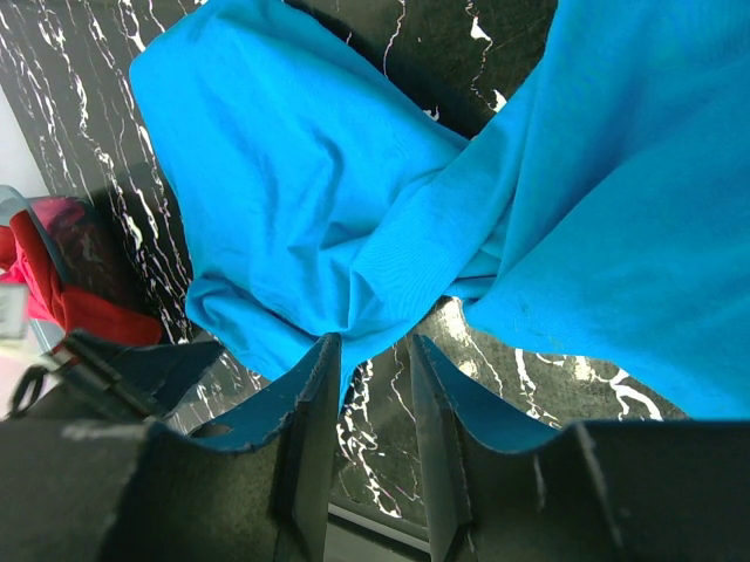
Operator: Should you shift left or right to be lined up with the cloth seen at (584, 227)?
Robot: right
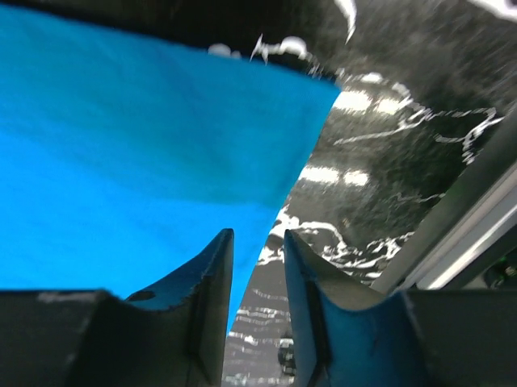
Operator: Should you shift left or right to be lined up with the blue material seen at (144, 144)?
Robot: left
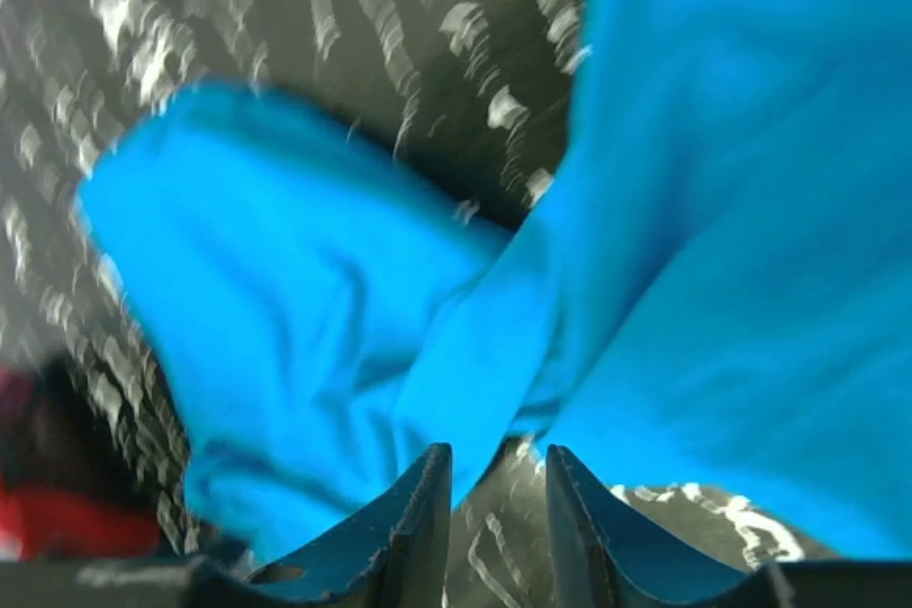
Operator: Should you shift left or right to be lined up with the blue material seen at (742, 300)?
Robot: right
